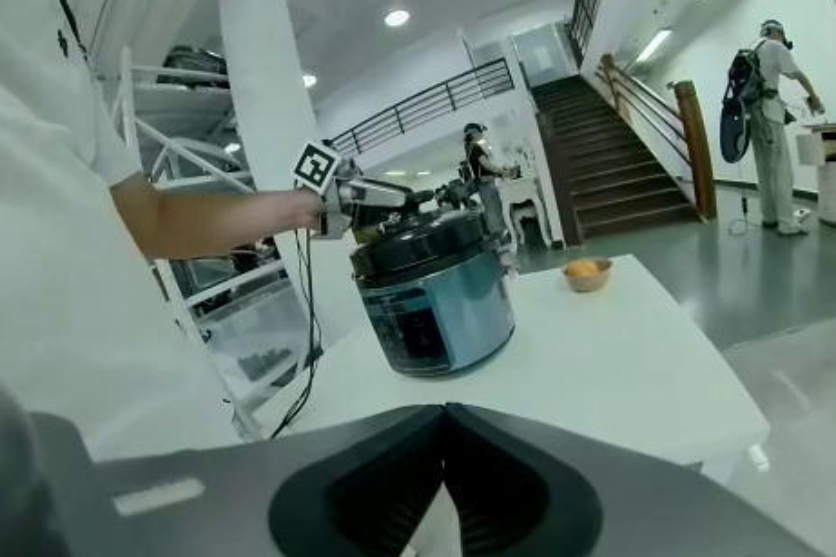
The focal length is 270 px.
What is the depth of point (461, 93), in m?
5.92
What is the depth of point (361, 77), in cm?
605.0
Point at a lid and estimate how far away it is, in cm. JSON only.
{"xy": [430, 236], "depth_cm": 36.8}
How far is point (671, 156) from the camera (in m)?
3.02
